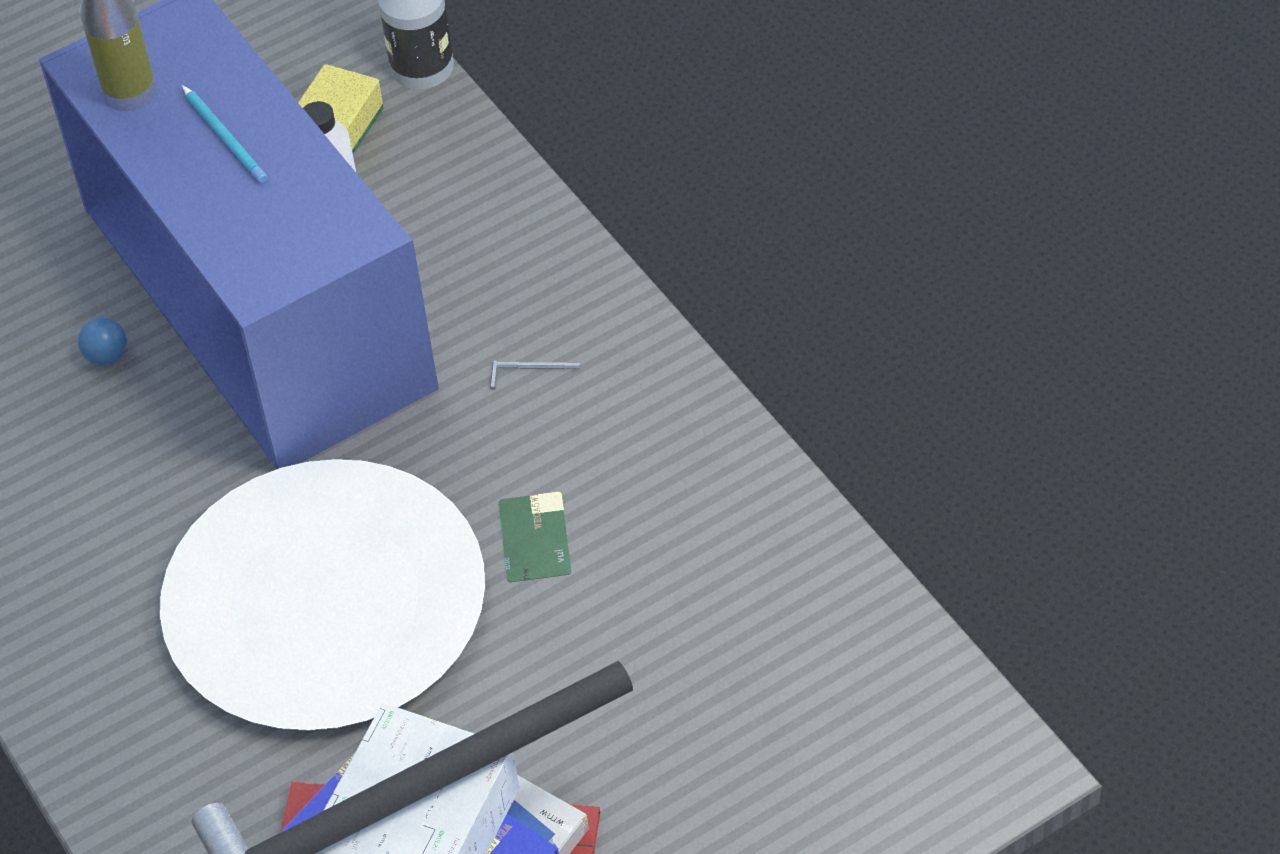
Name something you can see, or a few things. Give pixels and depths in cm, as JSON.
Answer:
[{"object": "pen", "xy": [225, 135], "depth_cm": 247.7}, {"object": "plate", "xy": [322, 594], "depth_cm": 243.1}]

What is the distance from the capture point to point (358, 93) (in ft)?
8.961

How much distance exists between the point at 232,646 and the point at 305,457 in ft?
0.654

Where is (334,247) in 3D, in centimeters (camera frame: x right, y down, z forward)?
(-25.1, -14.7, 240.6)

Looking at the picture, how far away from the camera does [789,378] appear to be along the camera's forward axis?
3646mm

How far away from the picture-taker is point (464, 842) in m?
2.121

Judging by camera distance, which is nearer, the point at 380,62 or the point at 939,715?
the point at 939,715

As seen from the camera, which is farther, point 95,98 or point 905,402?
point 905,402

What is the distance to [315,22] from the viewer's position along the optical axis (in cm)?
284.8

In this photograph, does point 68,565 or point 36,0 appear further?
point 36,0

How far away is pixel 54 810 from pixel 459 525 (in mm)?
405

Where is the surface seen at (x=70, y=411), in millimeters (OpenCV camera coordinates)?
(-500, -14, 2569)

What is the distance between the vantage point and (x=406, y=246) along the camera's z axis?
240.6cm

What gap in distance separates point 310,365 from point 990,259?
4.932ft

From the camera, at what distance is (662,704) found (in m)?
2.353

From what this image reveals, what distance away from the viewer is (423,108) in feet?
9.088

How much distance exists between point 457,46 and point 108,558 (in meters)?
1.697

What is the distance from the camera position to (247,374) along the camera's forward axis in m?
2.575
